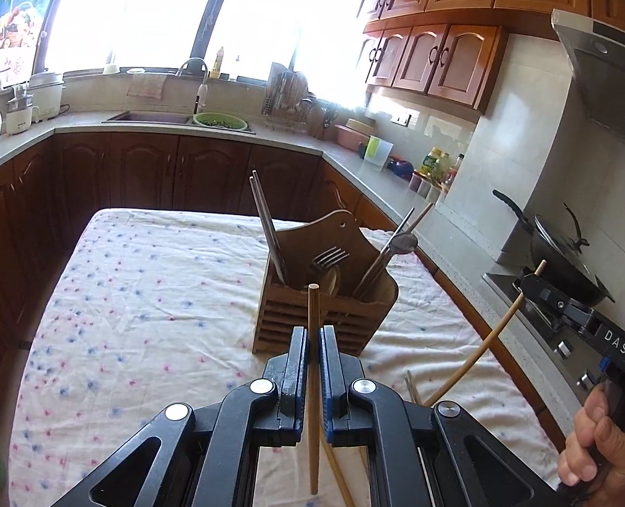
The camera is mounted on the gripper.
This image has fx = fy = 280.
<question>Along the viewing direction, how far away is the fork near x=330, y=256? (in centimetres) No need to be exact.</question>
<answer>The camera is 31 cm from the fork near x=330, y=256.</answer>
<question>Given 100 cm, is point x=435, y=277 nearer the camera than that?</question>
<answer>Yes.</answer>
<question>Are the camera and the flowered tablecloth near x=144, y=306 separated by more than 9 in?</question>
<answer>Yes.</answer>
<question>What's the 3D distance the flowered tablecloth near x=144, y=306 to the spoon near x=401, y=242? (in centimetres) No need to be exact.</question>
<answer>I'd say 35 cm.</answer>
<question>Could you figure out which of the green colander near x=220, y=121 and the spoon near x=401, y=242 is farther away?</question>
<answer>The green colander is more distant.</answer>
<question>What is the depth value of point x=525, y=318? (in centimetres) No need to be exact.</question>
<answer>I'd say 49 cm.</answer>
